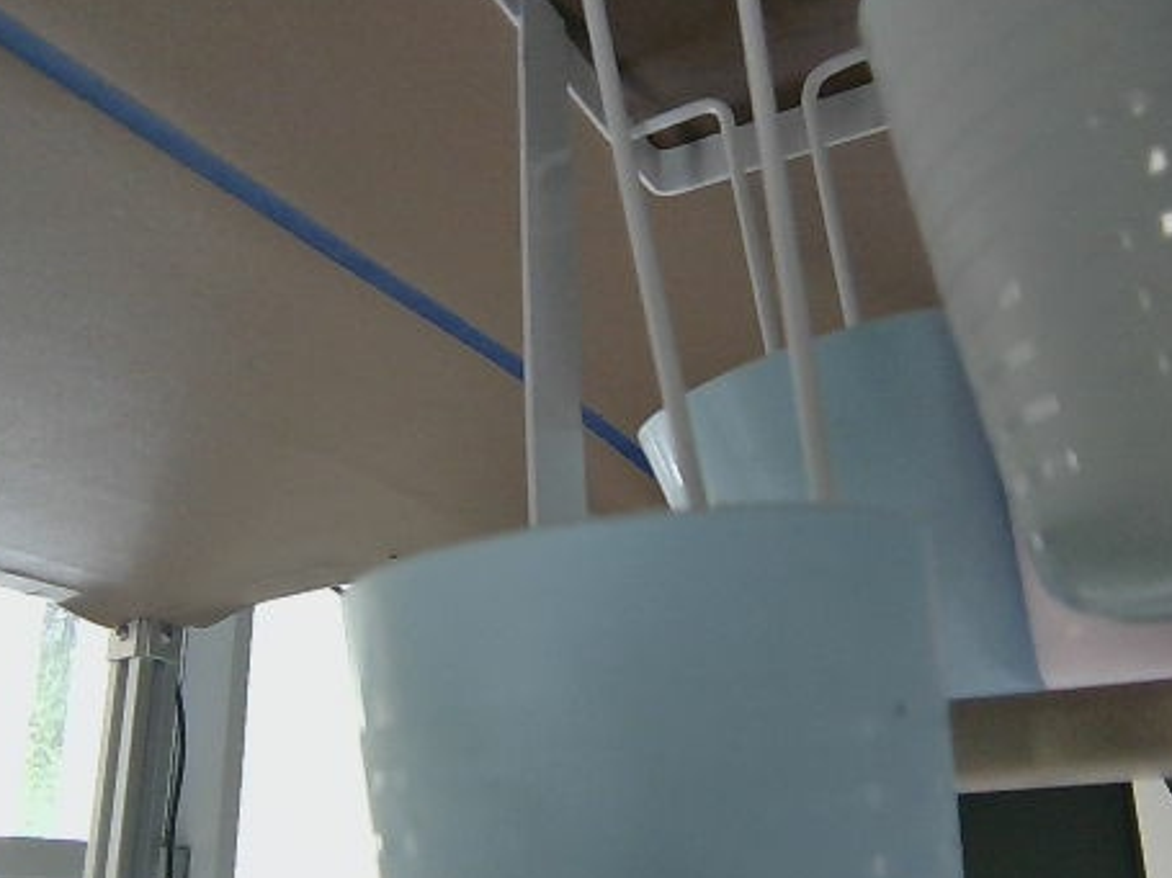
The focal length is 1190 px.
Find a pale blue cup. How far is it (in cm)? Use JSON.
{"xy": [660, 760], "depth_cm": 9.8}
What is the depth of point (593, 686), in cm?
9.9
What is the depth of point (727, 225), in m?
0.351
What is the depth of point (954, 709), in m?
0.174
